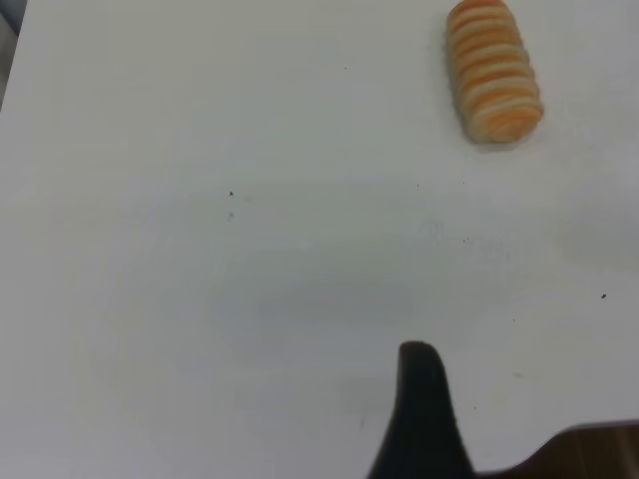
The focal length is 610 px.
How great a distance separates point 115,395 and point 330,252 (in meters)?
0.188

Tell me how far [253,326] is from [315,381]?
6.2cm

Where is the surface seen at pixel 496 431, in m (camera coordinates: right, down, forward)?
(0.114, 0.124, 0.412)

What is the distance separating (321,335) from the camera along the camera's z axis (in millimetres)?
448

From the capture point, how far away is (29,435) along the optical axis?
0.427 metres

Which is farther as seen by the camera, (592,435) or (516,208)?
(516,208)

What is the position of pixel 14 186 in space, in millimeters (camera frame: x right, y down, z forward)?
(-262, -51, 520)

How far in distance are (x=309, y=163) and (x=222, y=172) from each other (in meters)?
0.074

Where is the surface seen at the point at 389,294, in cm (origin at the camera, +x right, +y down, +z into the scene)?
(4.8, 3.6, 45.9)

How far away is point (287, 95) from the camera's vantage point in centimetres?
55.0

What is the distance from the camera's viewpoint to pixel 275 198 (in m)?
0.503

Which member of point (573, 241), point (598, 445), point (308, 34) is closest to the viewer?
point (598, 445)

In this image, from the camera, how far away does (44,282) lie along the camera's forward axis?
478 mm

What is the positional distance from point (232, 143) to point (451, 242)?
20.6 centimetres

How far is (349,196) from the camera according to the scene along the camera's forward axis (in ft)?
1.640

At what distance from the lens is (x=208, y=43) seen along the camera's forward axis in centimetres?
58.2

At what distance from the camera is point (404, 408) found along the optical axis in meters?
0.099

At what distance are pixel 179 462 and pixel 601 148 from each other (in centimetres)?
40.7

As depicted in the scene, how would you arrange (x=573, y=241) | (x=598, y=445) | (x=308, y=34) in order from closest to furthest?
(x=598, y=445), (x=573, y=241), (x=308, y=34)

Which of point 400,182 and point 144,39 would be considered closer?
point 400,182

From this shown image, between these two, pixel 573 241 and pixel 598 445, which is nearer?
pixel 598 445

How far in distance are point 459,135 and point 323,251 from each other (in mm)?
158

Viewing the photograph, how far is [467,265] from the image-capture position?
0.466 m
